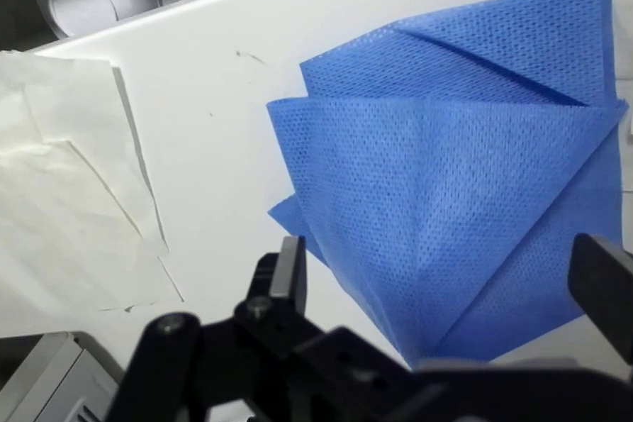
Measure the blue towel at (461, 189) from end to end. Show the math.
True span ≈ 23.5 cm
Endpoints: (420, 16), (501, 352)
Span in pixels = √((501 - 420)² + (352 - 16)²) = 346 px
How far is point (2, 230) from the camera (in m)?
0.468
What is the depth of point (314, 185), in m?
0.352
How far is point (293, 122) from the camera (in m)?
0.342
